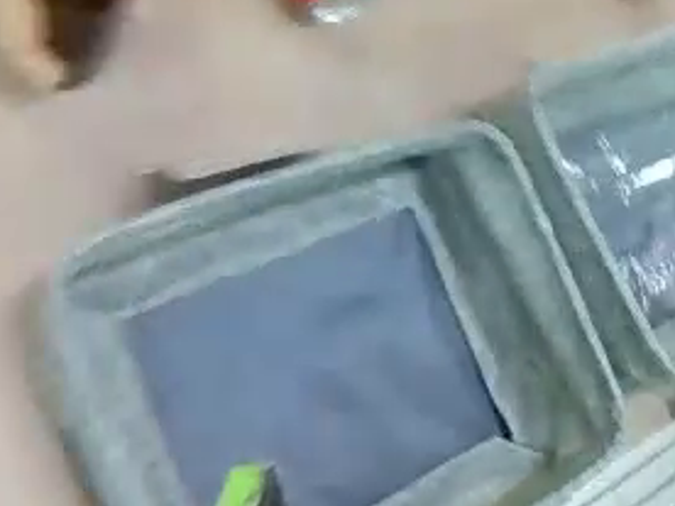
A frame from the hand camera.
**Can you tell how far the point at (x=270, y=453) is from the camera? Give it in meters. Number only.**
0.491

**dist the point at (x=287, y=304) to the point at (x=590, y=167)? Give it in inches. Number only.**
10.4

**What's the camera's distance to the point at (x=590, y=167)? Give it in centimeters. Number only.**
63.8

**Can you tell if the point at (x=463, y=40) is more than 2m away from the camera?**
no

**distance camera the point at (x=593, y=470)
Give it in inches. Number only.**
19.4

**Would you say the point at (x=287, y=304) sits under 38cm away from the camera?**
no

